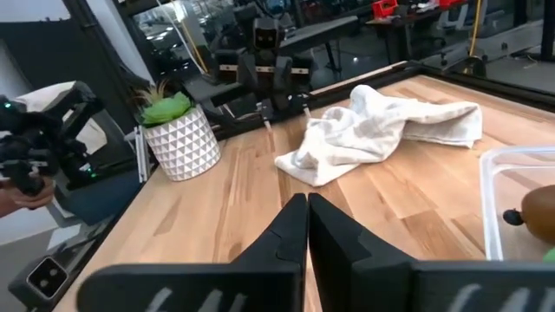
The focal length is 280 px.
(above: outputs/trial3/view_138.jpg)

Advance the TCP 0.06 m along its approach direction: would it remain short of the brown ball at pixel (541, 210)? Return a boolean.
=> true
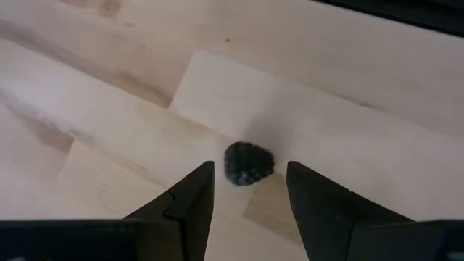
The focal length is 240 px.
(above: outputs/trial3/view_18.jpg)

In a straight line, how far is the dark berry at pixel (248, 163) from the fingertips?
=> 0.008 m
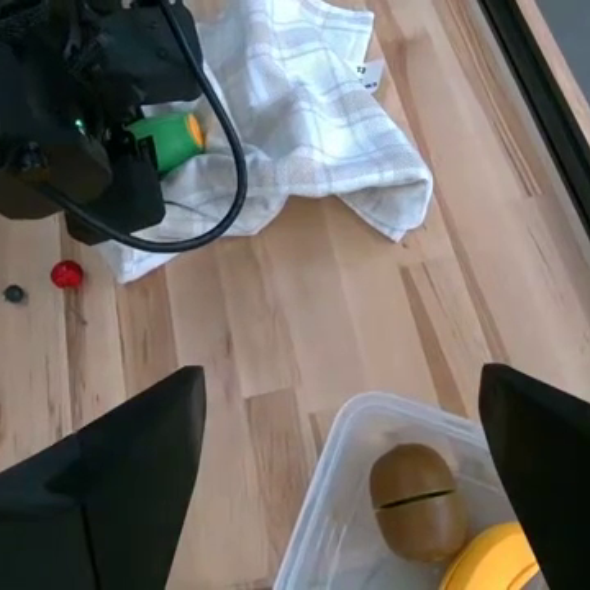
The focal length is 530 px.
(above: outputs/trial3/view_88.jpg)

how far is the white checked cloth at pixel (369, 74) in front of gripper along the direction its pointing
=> 0.405 m
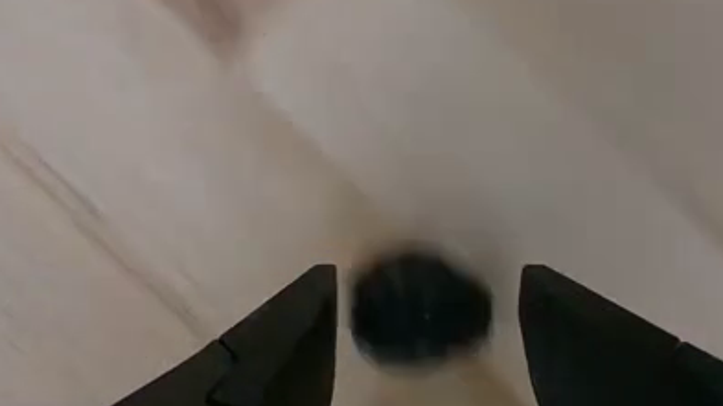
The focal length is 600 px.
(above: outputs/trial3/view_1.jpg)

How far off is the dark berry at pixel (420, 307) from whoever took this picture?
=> 0.110 m
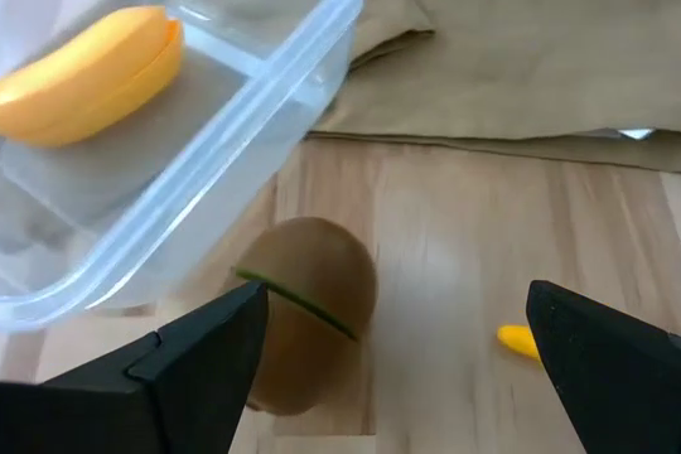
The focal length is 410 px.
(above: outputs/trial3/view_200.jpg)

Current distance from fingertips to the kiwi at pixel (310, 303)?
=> 0.030 m
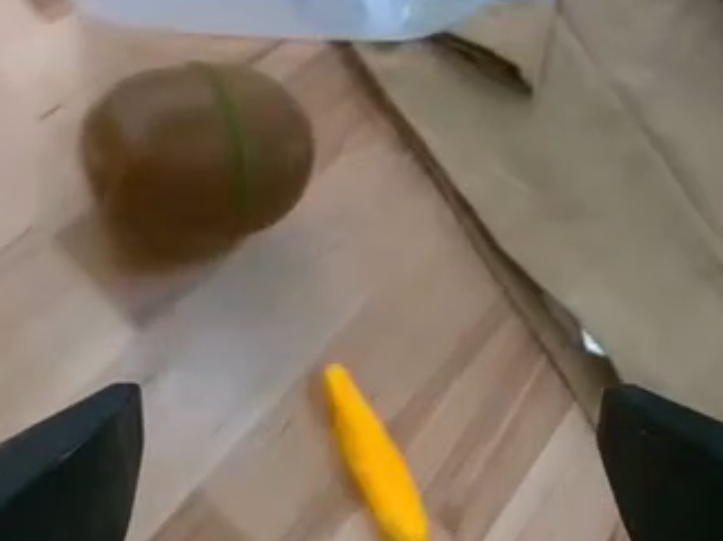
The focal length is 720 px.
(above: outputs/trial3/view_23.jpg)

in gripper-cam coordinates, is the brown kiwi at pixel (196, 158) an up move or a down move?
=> up
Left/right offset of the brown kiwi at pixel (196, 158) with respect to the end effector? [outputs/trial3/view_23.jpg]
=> 0.043 m left
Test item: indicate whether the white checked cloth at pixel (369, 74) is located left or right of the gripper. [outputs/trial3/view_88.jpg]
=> right
